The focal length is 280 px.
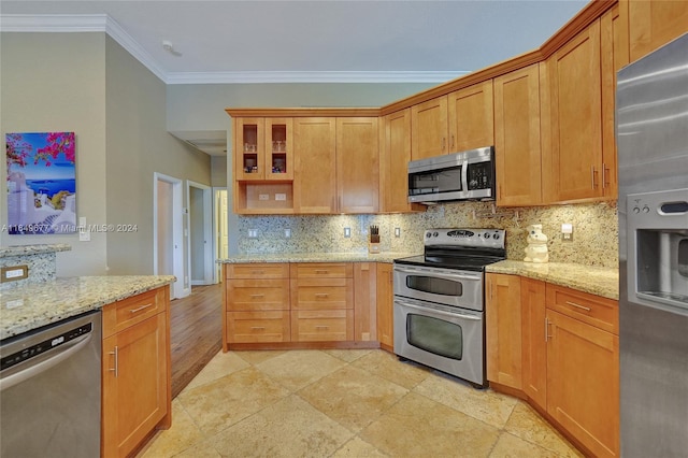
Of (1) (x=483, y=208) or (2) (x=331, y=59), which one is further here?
(2) (x=331, y=59)

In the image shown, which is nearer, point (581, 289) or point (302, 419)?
point (581, 289)

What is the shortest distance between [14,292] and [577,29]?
3.43m

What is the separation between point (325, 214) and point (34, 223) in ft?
9.35

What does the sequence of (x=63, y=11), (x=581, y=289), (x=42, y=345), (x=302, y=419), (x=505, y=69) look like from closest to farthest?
(x=42, y=345) → (x=581, y=289) → (x=302, y=419) → (x=505, y=69) → (x=63, y=11)

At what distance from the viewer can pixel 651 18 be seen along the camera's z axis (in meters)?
1.19

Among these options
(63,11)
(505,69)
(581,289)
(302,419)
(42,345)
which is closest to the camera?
(42,345)

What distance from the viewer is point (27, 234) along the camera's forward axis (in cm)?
270

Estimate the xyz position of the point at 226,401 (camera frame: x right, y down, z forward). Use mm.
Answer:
(-838, 1229, 1960)

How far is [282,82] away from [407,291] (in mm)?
2977

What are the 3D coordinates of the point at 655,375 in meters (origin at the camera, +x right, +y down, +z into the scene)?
(1.21, 0.57, 1.07)

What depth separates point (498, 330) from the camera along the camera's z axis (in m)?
2.02

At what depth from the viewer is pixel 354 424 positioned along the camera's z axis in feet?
5.65

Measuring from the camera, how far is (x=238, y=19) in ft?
8.37

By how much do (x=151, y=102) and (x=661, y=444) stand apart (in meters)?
4.91

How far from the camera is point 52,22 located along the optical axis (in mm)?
2684

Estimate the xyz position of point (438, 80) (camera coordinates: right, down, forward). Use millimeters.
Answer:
(1193, -1889, 3490)

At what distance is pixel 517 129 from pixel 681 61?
119cm

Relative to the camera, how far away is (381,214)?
328cm

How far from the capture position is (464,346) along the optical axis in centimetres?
214

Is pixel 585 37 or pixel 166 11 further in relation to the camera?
pixel 166 11

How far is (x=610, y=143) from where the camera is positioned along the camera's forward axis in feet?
5.15

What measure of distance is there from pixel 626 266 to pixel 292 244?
2.82 meters
